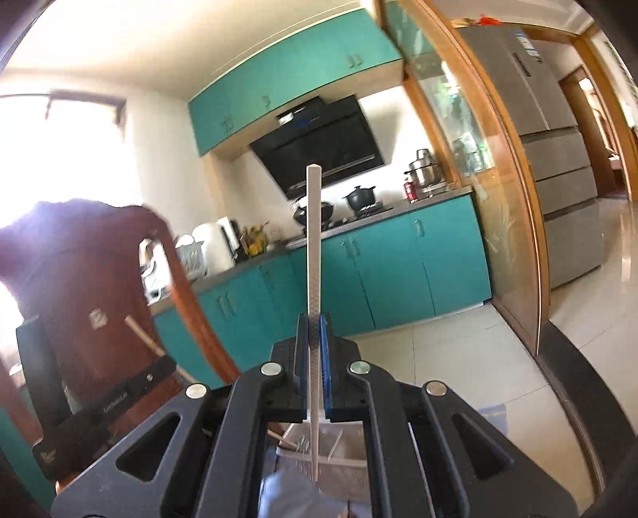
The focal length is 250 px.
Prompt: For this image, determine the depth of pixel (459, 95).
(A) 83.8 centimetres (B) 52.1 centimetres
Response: (A)

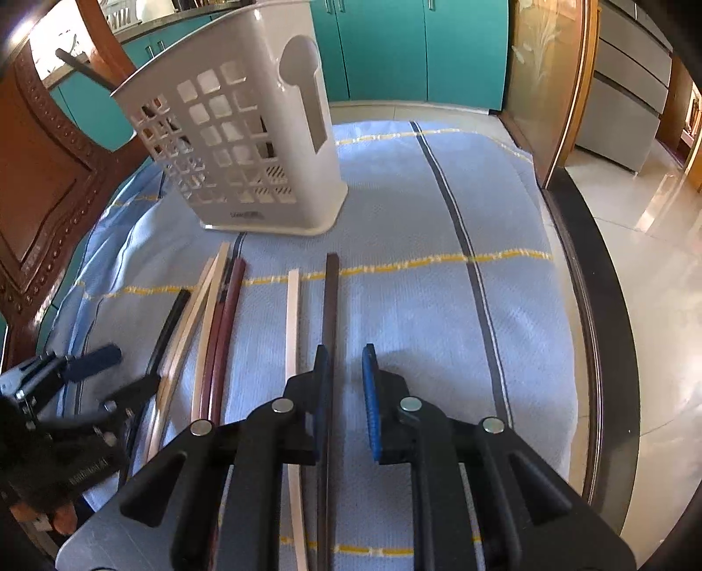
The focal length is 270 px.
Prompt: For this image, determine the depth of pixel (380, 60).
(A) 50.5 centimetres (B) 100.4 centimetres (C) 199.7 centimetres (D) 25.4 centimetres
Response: (B)

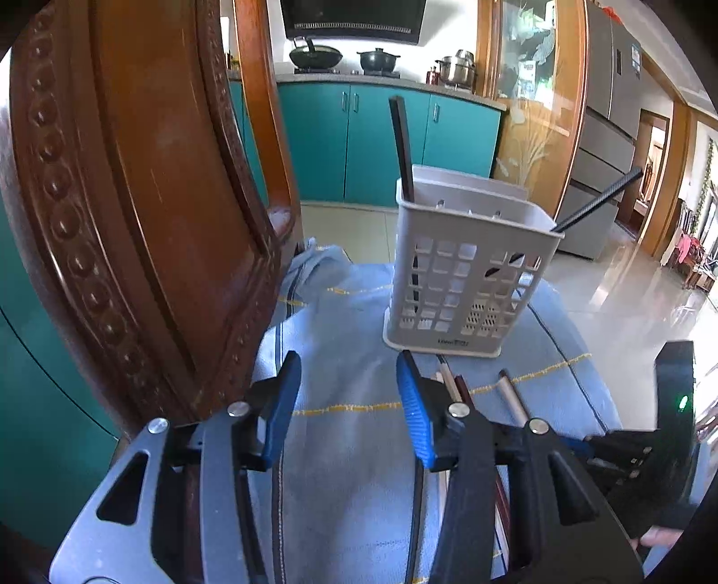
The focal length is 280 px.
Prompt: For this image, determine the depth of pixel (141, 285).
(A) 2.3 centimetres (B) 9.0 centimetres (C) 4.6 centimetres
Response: (B)

